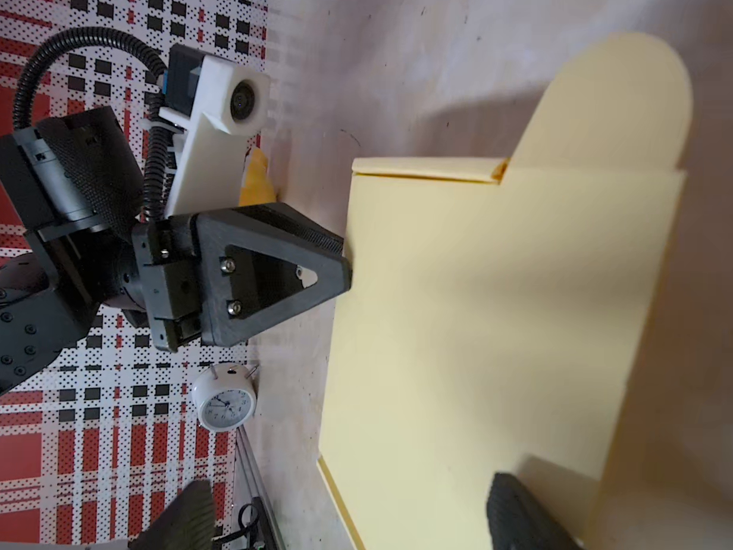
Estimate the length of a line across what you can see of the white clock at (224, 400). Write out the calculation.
Real size ≈ 9.7 cm
Edges: (213, 364), (233, 428)
Size in the image = √((233 - 213)² + (428 - 364)²) = 67 px
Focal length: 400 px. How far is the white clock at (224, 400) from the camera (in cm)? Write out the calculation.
Depth = focal length · real size / size in the image = 400 · 9.7 / 67 = 57.9 cm
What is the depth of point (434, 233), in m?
0.136
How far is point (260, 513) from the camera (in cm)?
49.2
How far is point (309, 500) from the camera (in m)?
0.352
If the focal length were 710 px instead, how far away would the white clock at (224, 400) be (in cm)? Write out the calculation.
Depth = focal length · real size / size in the image = 710 · 9.7 / 67 = 102.8 cm
